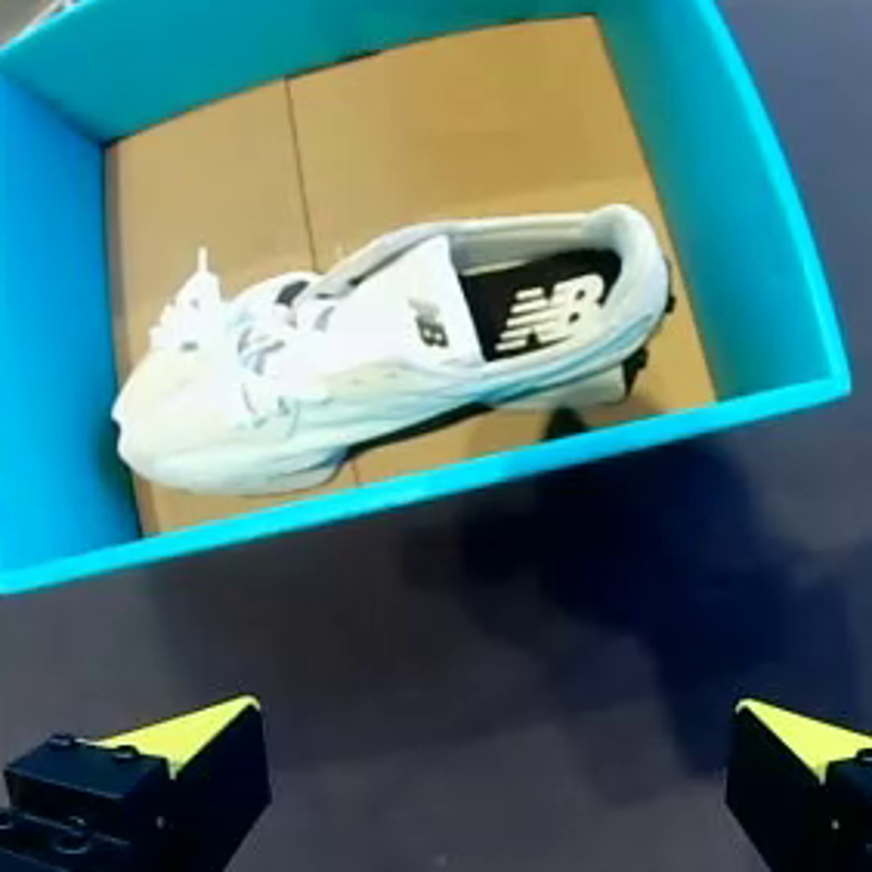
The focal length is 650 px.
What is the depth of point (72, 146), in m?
0.317
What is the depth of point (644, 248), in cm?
24.0
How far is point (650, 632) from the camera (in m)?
0.363
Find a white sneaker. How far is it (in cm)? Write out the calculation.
Location: (255, 394)
Opposite edges: (372, 243), (406, 432)
Span in the image = sqrt((406 - 372)**2 + (432 - 243)**2) = 192 px
True span ~ 8.3 cm
Depth = focal length * true span / span in the image = 650 * 8.3 / 192 = 28.1 cm
